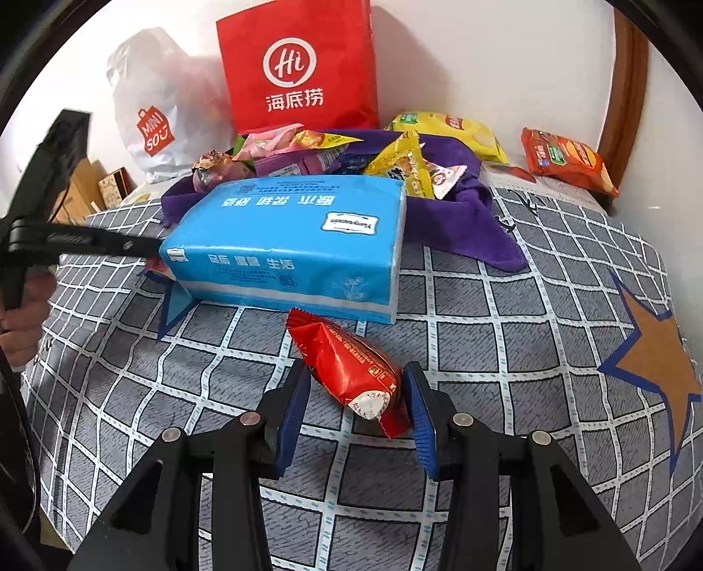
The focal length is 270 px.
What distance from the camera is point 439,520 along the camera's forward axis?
3.35 inches

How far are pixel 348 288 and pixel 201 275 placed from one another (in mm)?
99

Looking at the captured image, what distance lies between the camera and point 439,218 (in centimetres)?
18.7

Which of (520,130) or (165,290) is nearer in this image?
(165,290)

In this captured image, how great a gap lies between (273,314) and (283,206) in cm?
6.9

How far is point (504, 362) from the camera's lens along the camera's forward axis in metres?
0.139

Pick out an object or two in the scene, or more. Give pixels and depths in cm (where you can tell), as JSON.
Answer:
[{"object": "red packet", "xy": [352, 369], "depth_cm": 10.3}, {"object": "red paper bag", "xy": [303, 66]}, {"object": "yellow bag", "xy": [462, 130], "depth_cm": 32.7}, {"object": "white bag", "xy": [154, 119]}, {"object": "checked cloth", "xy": [505, 334], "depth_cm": 14.9}, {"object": "orange bag", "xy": [567, 160], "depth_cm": 29.7}]

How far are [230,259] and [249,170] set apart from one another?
0.595 ft

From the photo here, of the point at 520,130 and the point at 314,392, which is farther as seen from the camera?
the point at 520,130

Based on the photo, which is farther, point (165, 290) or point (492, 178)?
point (492, 178)

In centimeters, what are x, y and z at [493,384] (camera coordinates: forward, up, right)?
(13.2, -4.7, 7.5)

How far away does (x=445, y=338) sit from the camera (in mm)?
153

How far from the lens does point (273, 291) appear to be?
15.3cm

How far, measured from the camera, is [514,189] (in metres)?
0.274

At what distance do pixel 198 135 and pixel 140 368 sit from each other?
40.3 cm

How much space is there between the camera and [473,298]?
0.558 ft

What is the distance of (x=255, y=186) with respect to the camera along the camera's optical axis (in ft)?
0.553

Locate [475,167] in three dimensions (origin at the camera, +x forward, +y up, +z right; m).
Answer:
(0.262, 0.150, 0.133)
